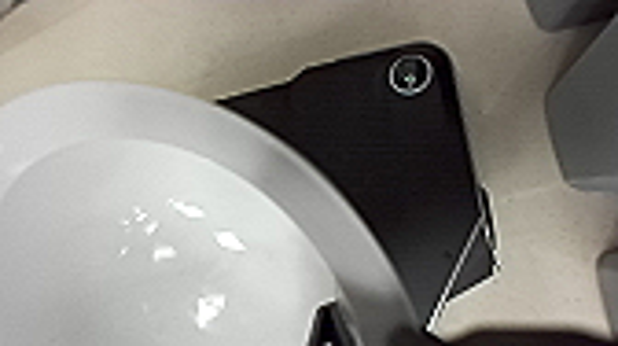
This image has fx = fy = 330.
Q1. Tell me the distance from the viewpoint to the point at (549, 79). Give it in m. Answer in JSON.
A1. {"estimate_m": 0.527}

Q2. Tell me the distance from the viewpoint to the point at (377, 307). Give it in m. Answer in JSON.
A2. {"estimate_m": 0.129}

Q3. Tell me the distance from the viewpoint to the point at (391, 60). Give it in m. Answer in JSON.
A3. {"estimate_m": 0.454}

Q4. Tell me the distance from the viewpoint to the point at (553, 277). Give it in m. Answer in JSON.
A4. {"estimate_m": 0.580}

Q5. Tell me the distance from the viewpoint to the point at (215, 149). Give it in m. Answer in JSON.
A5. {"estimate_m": 0.145}

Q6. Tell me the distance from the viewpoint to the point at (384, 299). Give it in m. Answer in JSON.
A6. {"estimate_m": 0.128}

